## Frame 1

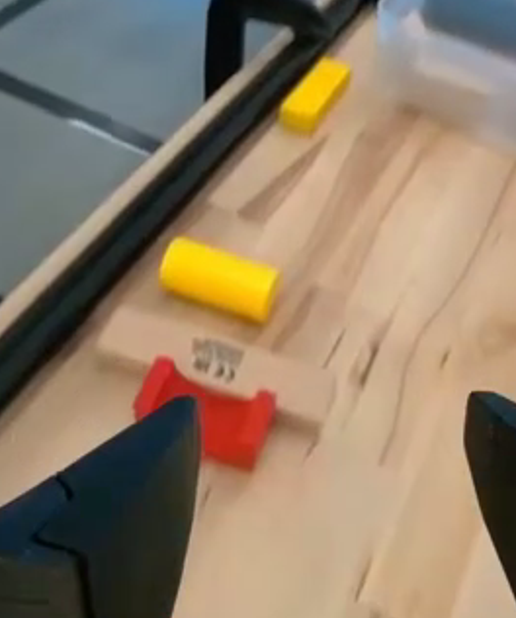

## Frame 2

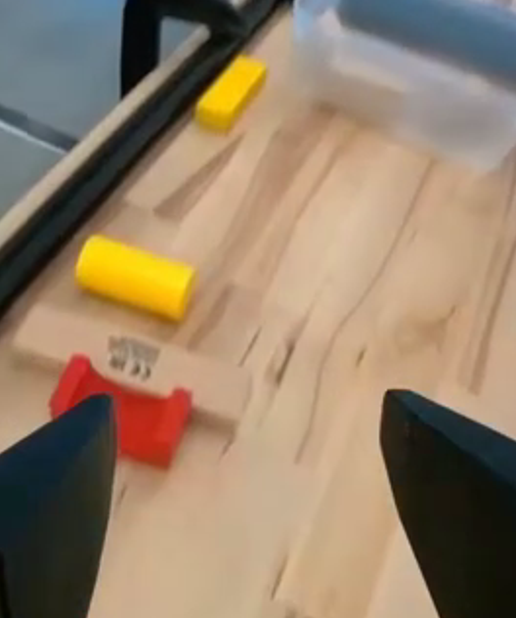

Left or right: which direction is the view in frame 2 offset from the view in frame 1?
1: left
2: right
2
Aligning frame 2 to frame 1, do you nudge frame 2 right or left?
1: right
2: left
1
